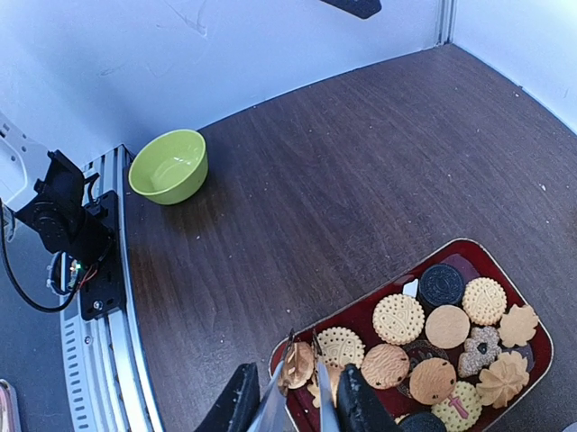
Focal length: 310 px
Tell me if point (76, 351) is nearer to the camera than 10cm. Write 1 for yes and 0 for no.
0
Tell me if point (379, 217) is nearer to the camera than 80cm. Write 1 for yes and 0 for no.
1
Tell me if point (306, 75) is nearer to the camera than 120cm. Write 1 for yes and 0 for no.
1
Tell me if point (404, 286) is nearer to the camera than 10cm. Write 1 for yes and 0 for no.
0
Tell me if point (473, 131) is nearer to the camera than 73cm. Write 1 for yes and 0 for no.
1
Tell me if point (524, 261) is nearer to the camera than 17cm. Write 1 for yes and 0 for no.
0
